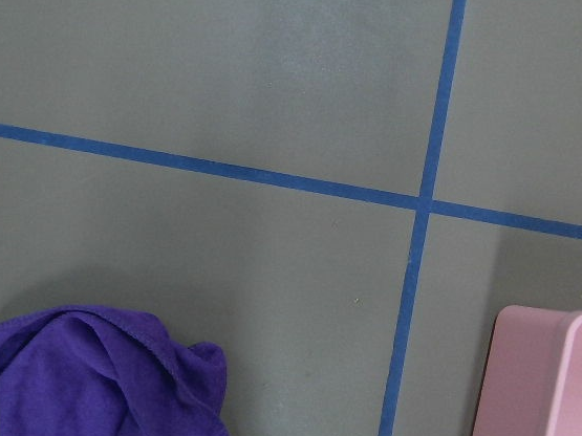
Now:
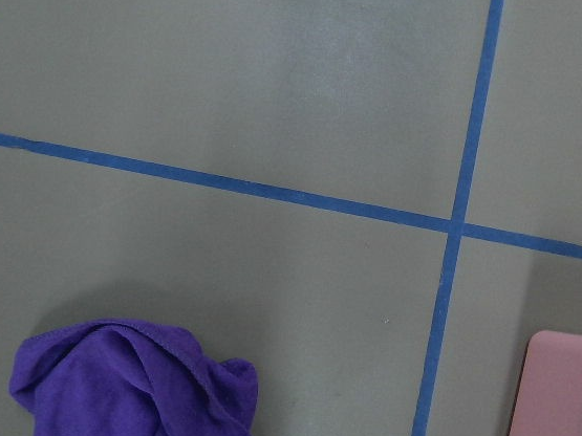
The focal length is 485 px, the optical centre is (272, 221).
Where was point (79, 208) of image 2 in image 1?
[37, 191]
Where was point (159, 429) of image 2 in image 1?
[127, 415]
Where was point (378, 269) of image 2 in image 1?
[346, 248]
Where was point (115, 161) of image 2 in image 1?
[74, 143]
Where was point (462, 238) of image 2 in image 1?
[431, 215]
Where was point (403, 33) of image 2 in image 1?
[369, 5]
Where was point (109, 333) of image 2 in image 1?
[71, 320]
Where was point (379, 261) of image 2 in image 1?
[347, 240]
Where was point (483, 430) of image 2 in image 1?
[453, 405]
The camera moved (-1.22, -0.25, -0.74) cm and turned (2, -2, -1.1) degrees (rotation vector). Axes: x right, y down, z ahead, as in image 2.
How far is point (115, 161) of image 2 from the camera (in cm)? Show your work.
In image 1: (74, 143)
Lens distortion: small
Corrected for the turn = (74, 143) rotated by (-2, 2, 1.1) degrees = (96, 158)
Shift in x = 96 - 115 = -19 px
Pixels from centre = 96 - 272 = -176 px
Depth = (focal length * move right - pixels from centre * move ahead) / shift = (485 * (-1.22) - (-176) * (-0.74)) / (-19) = (-591.7 - 130.24) / (-19) = -721.94 / (-19) = 38.0 cm
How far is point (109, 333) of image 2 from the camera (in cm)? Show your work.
In image 1: (71, 320)
Lens distortion: small
Corrected for the turn = (71, 320) rotated by (-2, 2, 1.1) degrees = (87, 333)
Shift in x = 87 - 109 = -22 px
Pixels from centre = 87 - 272 = -185 px
Depth = (focal length * move right - pixels from centre * move ahead) / shift = (485 * (-1.22) - (-185) * (-0.74)) / (-22) = (-591.7 - 136.9) / (-22) = -728.6 / (-22) = 33.1 cm
